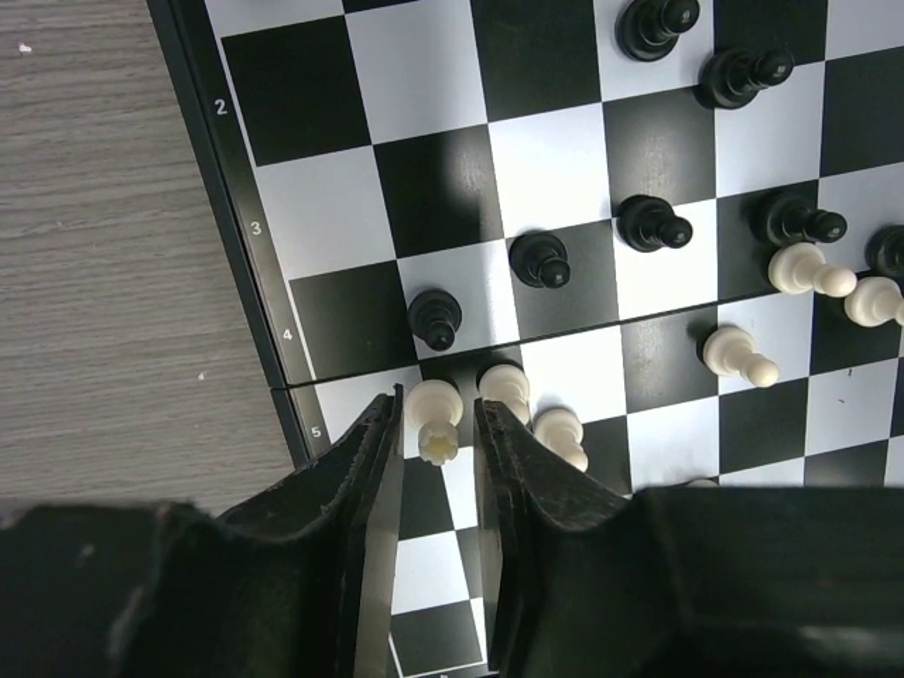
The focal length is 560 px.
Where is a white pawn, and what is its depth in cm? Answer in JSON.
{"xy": [434, 408], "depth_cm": 15.9}
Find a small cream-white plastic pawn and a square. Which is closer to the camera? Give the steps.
Small cream-white plastic pawn: at (503, 382), depth ≈ 16.5 cm
Square: at (415, 48), depth ≈ 14.0 cm
Depths: 14.0 < 16.5
Answer: square
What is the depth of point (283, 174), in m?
0.148
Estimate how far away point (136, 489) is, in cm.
19.2
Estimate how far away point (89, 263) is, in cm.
16.6
